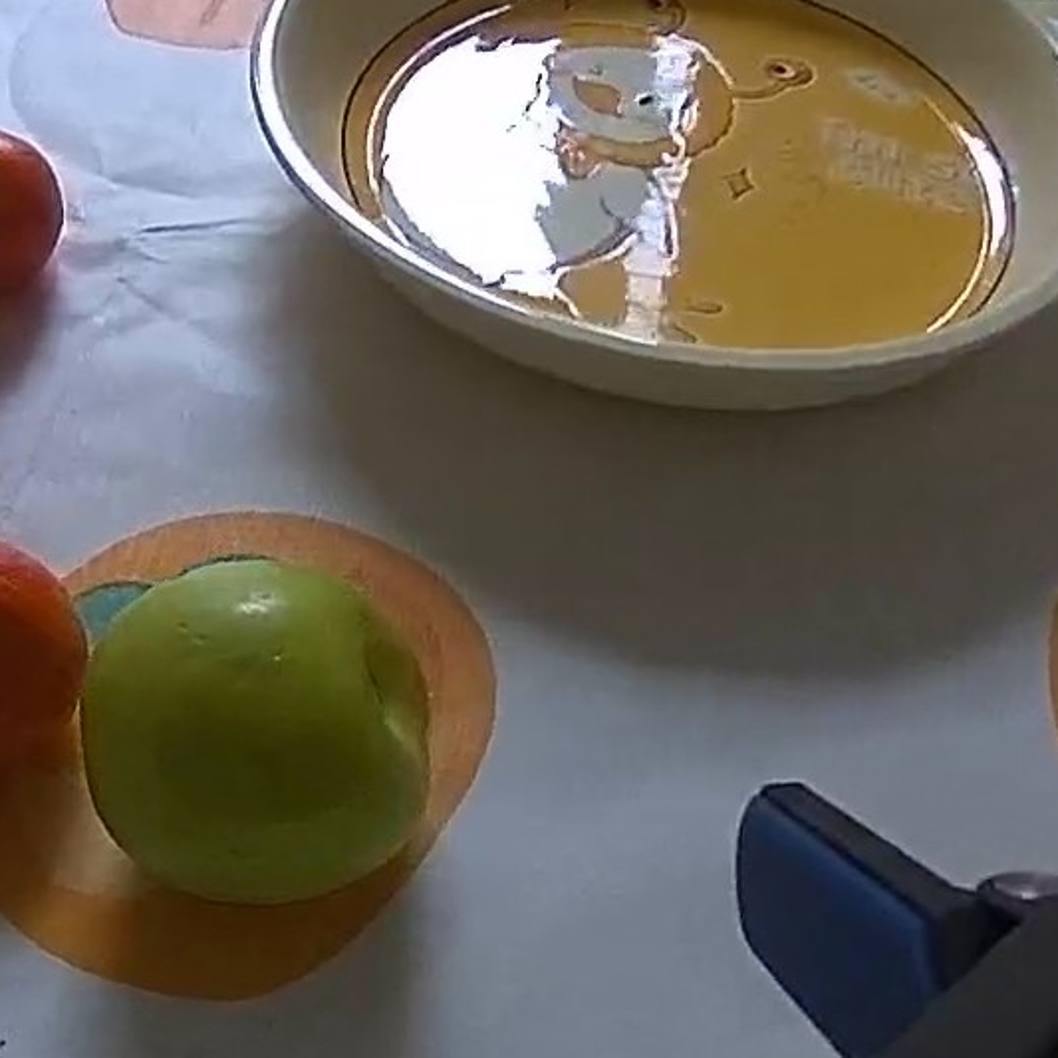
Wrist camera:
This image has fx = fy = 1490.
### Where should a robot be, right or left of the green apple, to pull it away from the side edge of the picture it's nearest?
right

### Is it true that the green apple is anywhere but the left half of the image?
no

